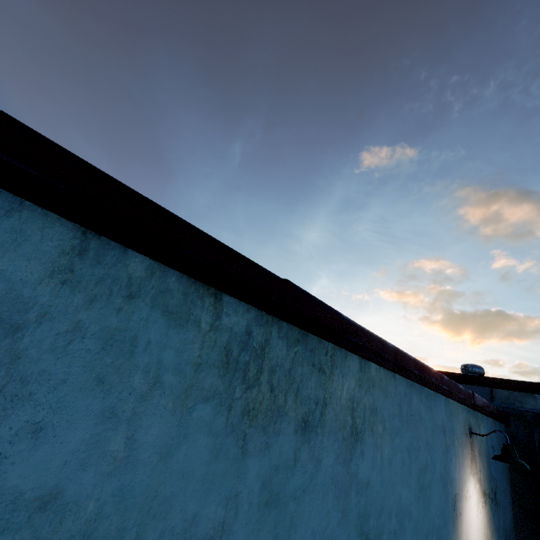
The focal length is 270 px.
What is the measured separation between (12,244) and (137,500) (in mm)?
1257

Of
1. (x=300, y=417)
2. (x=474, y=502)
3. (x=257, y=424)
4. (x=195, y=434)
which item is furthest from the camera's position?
(x=474, y=502)

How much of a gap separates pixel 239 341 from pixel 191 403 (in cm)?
45

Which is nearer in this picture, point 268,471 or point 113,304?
point 113,304

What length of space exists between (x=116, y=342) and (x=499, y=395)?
9.04 m

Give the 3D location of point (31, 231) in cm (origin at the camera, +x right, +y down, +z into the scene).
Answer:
(-100, -16, 113)

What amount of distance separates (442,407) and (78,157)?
5064 millimetres

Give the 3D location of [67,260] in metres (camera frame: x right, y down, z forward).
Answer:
(-0.90, -0.04, 1.20)

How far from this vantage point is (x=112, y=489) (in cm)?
120

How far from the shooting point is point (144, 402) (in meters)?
1.33

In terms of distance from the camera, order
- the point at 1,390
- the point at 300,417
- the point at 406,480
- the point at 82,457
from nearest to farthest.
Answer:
the point at 1,390
the point at 82,457
the point at 300,417
the point at 406,480

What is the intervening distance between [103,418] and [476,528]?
6.01m

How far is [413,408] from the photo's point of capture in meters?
3.31

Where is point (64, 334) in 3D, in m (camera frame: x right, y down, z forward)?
(-0.88, 0.28, 1.16)

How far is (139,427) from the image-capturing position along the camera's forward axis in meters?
1.30

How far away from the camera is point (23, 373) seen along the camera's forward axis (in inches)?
41.6

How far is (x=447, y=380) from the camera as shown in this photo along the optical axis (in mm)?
4035

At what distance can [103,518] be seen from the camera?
3.80ft

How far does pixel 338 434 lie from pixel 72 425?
1972 millimetres

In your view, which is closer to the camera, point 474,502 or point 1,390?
point 1,390

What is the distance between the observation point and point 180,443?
1.42 metres

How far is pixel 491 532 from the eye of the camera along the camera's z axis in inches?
185
